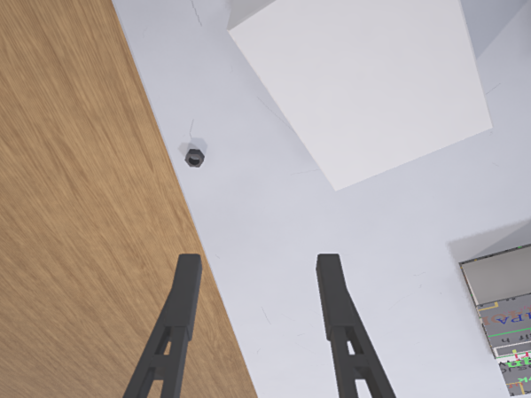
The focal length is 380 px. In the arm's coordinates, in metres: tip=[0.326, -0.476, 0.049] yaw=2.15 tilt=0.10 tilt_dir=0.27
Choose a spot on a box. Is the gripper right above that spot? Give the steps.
Box: at (363, 65)
Where the gripper would land: (264, 117)
Gap right in the image ≈ 0.037 m
Gap up in the image ≈ 0.050 m
Image right, in the arm's axes = (cos(yaw), sin(yaw)) = (cos(2.15), sin(2.15)) = (-0.547, 0.837)
Image up, in the arm's axes = (-sin(yaw), cos(yaw)) = (-0.837, -0.547)
Move = gap right × image right + gap up × image up = 0.037 × (-0.547, 0.837) + 0.050 × (-0.837, -0.547) = (-0.062, 0.004) m
New position = tip + move = (0.326, -0.476) + (-0.062, 0.004) = (0.264, -0.472) m
Length of the move = √((-0.062)² + 0.004²) = 0.062 m
Lined up (within 0.02 m)? 0.062 ≥ 0.02, so no
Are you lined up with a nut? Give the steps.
Nut: at (192, 161)
Where the gripper would land: (264, 117)
Gap right in the image ≈ -0.042 m
Gap up in the image ≈ -0.029 m
Image right, in the arm's axes = (cos(yaw), sin(yaw)) = (cos(2.15), sin(2.15)) = (-0.547, 0.837)
Image up, in the arm's axes = (-sin(yaw), cos(yaw)) = (-0.837, -0.547)
Move = gap right × image right + gap up × image up = -0.042 × (-0.547, 0.837) + (-0.029) × (-0.837, -0.547) = (0.047, -0.019) m
New position = tip + move = (0.326, -0.476) + (0.047, -0.019) = (0.373, -0.495) m
Length of the move = √(0.047² + (-0.019)²) = 0.051 m
Lined up (within 0.02 m)? 0.051 ≥ 0.02, so no
